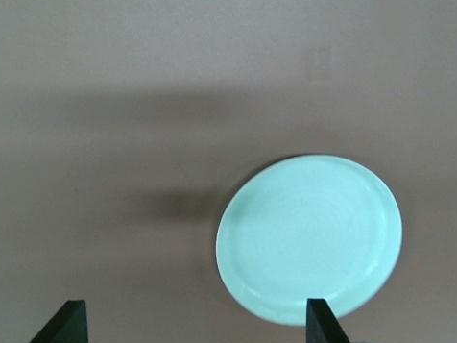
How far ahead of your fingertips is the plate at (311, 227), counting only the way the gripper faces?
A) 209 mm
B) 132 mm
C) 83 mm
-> A
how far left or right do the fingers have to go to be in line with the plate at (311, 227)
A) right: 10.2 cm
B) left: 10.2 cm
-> A
